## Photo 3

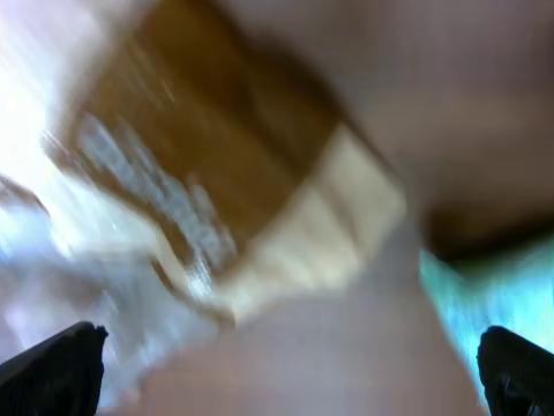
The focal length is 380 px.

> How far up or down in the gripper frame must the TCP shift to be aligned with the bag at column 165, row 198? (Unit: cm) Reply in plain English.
Shift 1.0 cm up to line up.
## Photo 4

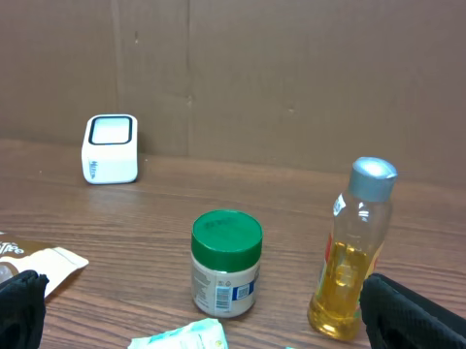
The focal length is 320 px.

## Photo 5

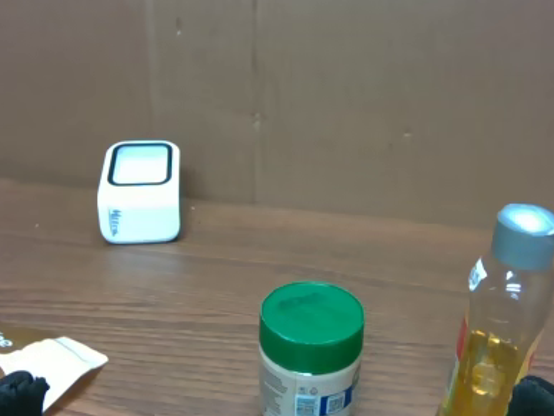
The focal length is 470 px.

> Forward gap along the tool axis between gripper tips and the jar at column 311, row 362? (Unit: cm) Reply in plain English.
I'd say 14.0 cm.
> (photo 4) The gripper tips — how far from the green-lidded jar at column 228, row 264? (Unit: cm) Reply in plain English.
approx 17.9 cm
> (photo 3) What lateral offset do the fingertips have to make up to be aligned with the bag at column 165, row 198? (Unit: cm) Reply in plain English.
About 5.6 cm to the left.
